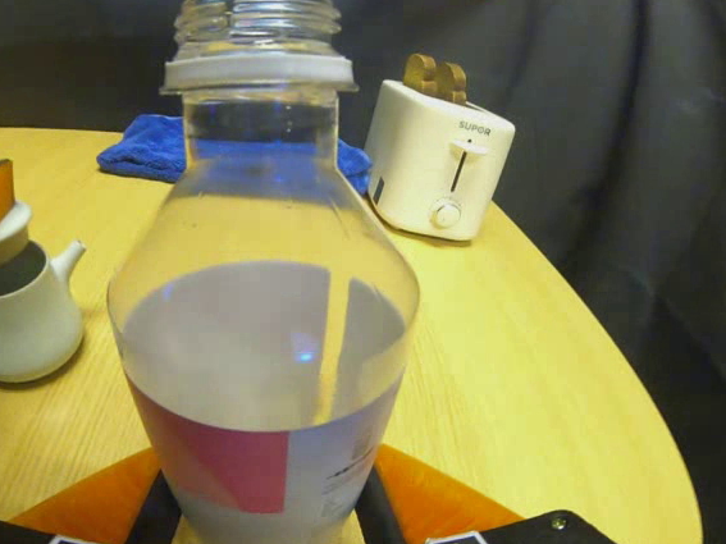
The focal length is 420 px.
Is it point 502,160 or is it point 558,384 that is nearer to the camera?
point 558,384

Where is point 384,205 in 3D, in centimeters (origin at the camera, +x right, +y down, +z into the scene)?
(2.5, -8.0, 43.0)

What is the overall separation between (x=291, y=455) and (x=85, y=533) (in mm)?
62

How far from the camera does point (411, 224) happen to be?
1.401 ft

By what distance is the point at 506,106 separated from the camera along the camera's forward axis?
580 millimetres

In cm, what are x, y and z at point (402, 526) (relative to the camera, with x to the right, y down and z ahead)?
(1.5, 7.5, 8.8)

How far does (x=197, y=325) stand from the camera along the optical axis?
6.3 centimetres

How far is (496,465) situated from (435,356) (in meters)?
0.10

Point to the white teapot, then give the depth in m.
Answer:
(3,319), 0.144 m

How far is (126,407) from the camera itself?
17.9cm

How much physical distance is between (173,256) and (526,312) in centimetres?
36.7

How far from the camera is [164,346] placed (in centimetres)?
6.3

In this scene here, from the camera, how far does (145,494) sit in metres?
0.09

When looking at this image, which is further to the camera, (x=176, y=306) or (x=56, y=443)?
(x=56, y=443)

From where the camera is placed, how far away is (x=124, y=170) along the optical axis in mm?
393

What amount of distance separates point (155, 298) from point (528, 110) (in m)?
0.68

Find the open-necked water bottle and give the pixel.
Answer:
(265, 312)

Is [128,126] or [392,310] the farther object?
[128,126]

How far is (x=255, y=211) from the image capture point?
6.8cm
